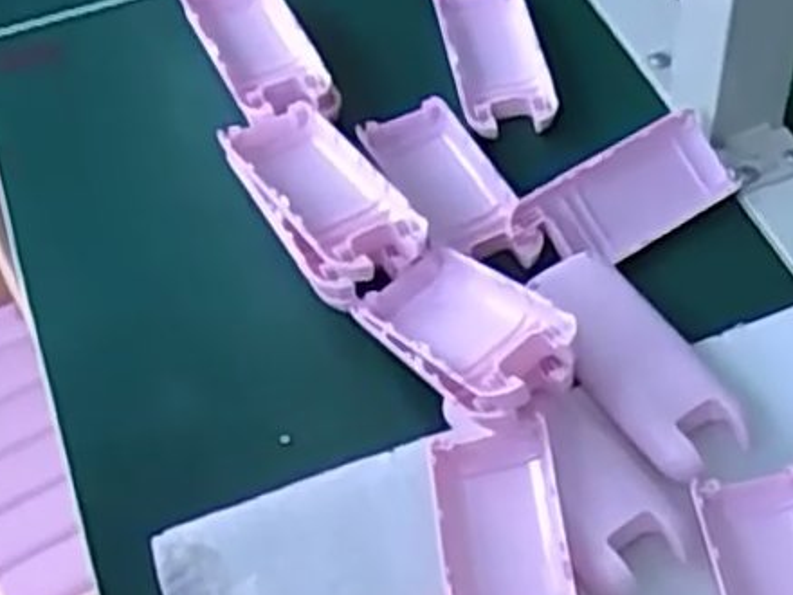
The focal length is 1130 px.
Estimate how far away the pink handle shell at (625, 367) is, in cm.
42.7
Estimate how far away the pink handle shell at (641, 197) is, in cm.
48.3
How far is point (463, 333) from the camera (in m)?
0.41
